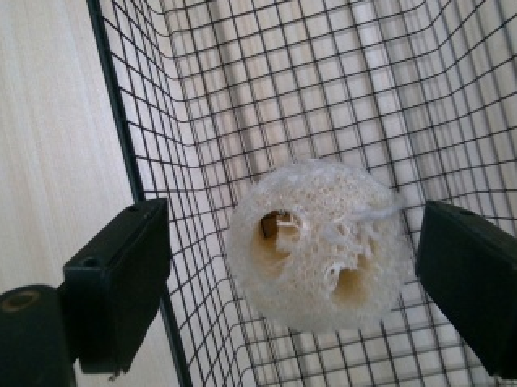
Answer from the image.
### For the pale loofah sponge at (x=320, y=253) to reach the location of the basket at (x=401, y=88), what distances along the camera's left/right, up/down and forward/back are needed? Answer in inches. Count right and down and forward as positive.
(2.3, -3.1, 2.9)

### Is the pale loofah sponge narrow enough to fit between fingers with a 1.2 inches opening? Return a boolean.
false

